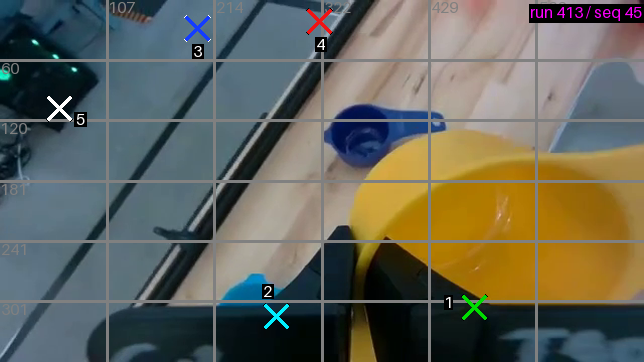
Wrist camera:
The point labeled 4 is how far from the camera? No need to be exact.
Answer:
1.9 m
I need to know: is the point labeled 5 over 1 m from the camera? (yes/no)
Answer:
yes
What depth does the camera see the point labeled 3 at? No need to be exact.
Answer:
2.2 m
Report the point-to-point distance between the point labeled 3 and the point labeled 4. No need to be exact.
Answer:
0.9 m
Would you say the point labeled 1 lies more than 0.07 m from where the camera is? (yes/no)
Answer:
no
